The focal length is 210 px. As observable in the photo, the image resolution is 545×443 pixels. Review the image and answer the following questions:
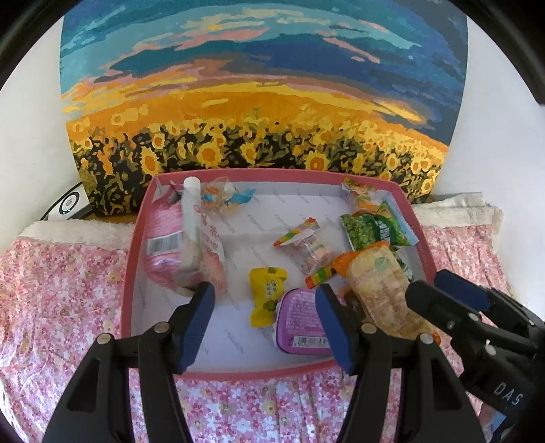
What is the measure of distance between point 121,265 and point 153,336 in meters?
0.125

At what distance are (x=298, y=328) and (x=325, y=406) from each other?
80 mm

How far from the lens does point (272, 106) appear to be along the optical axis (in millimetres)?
162

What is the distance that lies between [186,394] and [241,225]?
15.7cm

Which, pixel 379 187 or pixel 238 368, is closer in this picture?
pixel 238 368

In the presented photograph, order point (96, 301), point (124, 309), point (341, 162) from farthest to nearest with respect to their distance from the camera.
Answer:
point (341, 162) > point (96, 301) > point (124, 309)

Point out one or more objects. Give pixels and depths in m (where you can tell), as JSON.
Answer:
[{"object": "big sunflower painting", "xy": [259, 102], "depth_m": 0.158}, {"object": "pink drink pouch", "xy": [201, 245]}, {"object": "round pink pack", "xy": [164, 248]}, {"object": "small yellow candy pack", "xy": [265, 294], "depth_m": 0.145}, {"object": "pink tray", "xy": [132, 272], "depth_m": 0.136}, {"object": "flowery pink cloth", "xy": [50, 289]}]

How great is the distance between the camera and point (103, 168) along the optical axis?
169mm

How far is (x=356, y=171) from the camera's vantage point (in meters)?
0.218

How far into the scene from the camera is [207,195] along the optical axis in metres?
0.176

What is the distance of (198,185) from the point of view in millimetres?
163

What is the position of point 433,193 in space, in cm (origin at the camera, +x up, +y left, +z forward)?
(7.2, -31.7, 28.9)

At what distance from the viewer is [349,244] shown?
19.7cm

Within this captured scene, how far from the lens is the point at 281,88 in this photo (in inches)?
5.94

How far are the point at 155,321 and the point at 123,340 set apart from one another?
8.3 cm

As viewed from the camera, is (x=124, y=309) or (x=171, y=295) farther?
(x=171, y=295)

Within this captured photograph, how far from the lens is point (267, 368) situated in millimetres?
134

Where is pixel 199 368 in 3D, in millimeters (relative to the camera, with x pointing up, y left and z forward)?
(-102, 48, 127)
